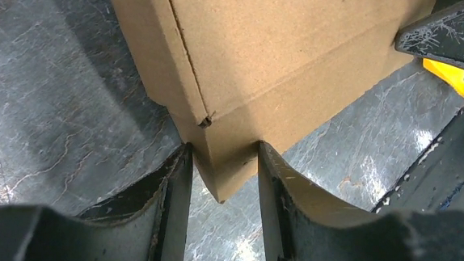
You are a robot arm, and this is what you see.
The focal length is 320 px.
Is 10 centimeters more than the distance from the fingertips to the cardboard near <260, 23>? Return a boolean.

true

